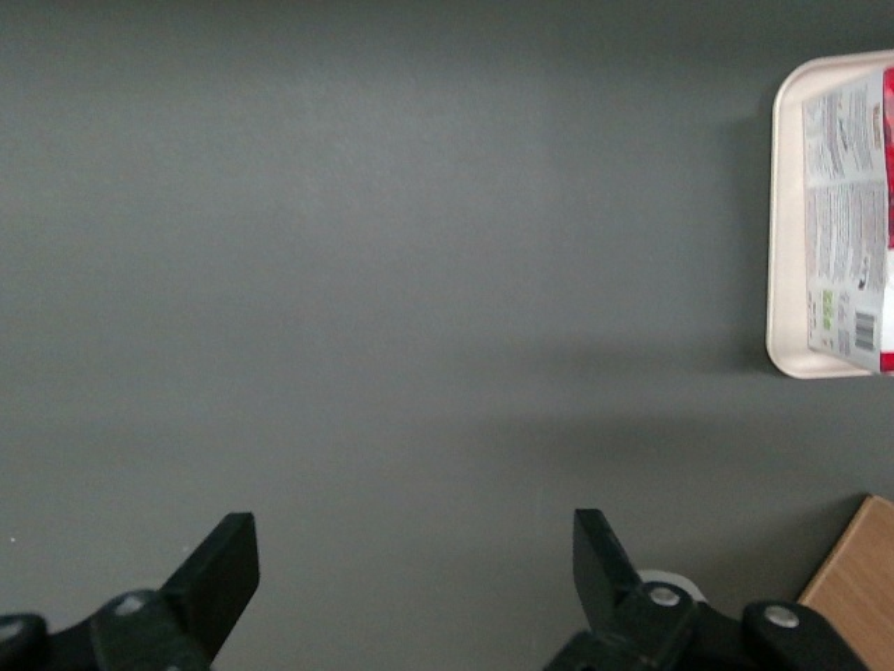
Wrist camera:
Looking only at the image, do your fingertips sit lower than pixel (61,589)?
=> No.
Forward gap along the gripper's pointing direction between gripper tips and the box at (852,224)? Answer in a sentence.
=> Along the tool axis, the box at (852,224) sits beyond the tool tip by 27.3 cm.
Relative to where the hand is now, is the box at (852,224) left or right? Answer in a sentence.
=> The box at (852,224) is positioned to the gripper's right.
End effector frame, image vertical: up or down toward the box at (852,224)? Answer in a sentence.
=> In the wrist camera image, pointing straight at the box at (852,224) requires the gripper to move up.
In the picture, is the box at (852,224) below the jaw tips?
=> No.
